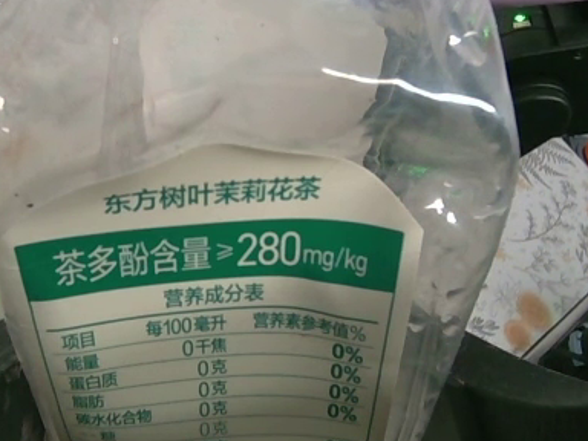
<question>Range to point (x=215, y=375) in inches?</question>
<answer>Somewhere near 3.0 in.</answer>
<question>What's the camera's distance to point (x=94, y=397) in inches?</question>
<answer>Maybe 3.0 in.</answer>
<question>How far does point (x=190, y=435) sit from point (x=291, y=423) in inches?</question>
<answer>0.5 in or so.</answer>
<question>How much distance separates the camera from point (x=290, y=241) in inches?</question>
<answer>I'd estimate 2.9 in.</answer>
<question>Find out if point (x=300, y=380) is farther than 7 in from the camera</question>
<answer>no</answer>
<question>What distance separates point (x=291, y=423) from the camera in inches?</question>
<answer>Approximately 3.2 in.</answer>
<question>Point (x=94, y=397) to point (x=215, y=375), how far in inches?</question>
<answer>approx 0.6 in</answer>
